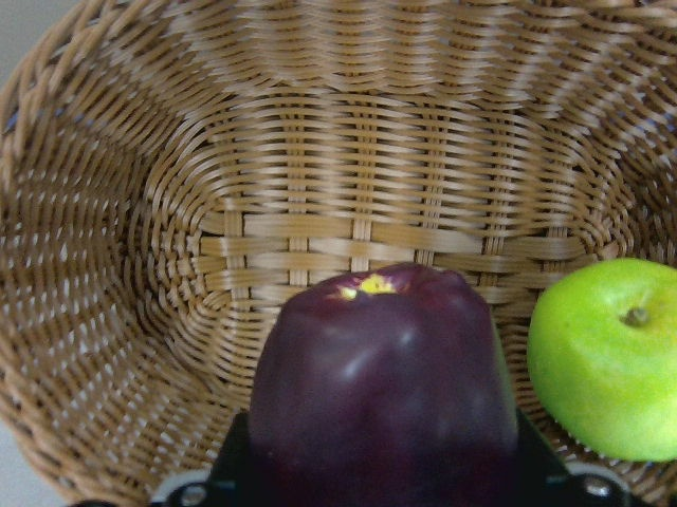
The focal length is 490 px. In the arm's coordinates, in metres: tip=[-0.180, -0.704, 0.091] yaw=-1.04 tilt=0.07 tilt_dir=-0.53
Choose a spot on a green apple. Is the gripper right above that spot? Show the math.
Green apple: at (603, 330)
Going straight down, the gripper lands at: (376, 430)
Gap right in the picture ≈ 0.096 m
Gap up in the picture ≈ 0.023 m
Picture right, in the arm's axes = (cos(yaw), sin(yaw)) = (cos(-1.04), sin(-1.04)) = (0.506, -0.862)
Picture up, in the arm's axes = (-sin(yaw), cos(yaw)) = (0.862, 0.506)
Move = gap right × picture right + gap up × picture up = 0.096 × (0.506, -0.862) + 0.023 × (0.862, 0.506) = (0.068, -0.071) m
Goal = tip + move = (-0.180, -0.704) + (0.068, -0.071) = (-0.112, -0.775) m
Distance to move = √(0.068² + (-0.071)²) = 0.098 m
Lined up (within 0.02 m)? 0.098 ≥ 0.02, so no
